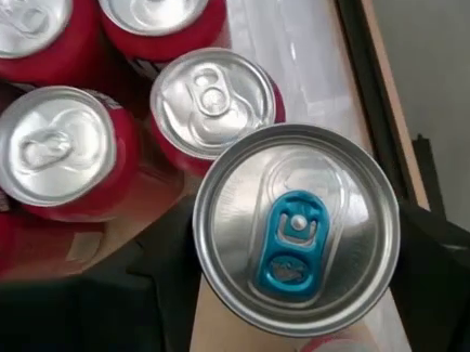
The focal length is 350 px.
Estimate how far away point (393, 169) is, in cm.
31.7
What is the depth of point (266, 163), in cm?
9.1
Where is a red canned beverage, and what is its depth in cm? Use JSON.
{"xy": [216, 98], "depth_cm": 15.9}
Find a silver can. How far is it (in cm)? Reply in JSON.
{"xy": [297, 221], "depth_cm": 8.4}
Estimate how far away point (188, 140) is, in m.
0.151
